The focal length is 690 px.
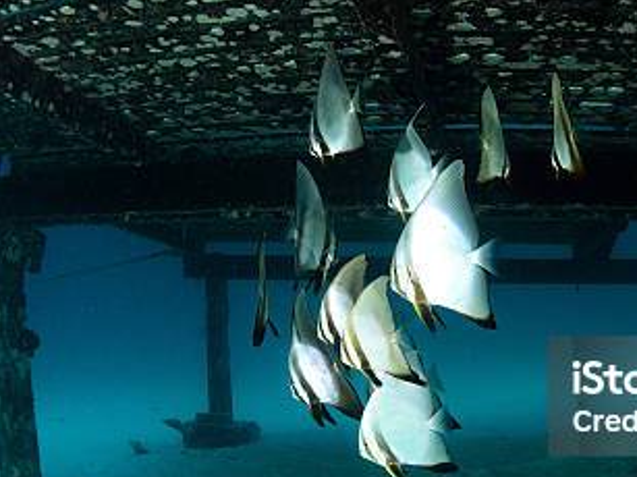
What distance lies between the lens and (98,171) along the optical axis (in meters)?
7.29

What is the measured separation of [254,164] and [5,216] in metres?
2.93

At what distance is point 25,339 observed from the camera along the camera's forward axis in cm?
863

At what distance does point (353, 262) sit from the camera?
2479 millimetres

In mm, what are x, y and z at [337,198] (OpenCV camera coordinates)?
(189, -367, 6335)

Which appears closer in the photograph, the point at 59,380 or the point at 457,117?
the point at 457,117

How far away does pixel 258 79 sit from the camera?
5473 millimetres

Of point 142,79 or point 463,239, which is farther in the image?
point 142,79

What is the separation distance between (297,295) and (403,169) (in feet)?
2.20

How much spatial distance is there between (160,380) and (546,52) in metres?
49.5

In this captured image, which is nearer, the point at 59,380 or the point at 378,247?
the point at 378,247

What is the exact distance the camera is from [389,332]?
228 centimetres

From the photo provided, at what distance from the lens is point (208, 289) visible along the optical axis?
587 inches

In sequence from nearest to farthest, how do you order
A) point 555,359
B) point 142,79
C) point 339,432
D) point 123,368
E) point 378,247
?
point 142,79 → point 555,359 → point 339,432 → point 378,247 → point 123,368

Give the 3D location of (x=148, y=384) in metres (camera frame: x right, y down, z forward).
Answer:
(-11.13, 9.86, 48.41)

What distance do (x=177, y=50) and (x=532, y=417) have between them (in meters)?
20.3

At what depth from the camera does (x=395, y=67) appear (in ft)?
16.1

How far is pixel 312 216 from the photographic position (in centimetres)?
279

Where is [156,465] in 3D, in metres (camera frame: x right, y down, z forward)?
(-2.67, 3.86, 12.16)

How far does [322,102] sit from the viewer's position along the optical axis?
280 cm

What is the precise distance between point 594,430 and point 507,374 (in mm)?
39228

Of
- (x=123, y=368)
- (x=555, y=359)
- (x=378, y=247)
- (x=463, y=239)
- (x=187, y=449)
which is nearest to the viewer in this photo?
(x=463, y=239)

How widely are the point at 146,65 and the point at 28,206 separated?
297cm
